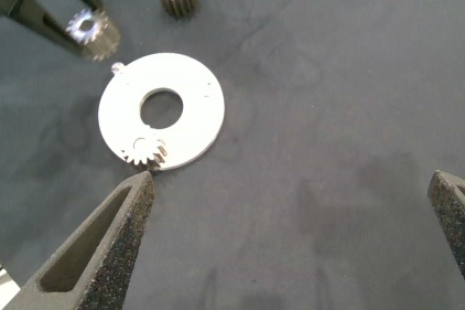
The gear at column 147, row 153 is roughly 3.9 cm across.
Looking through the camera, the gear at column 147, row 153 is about 36.8 cm away.
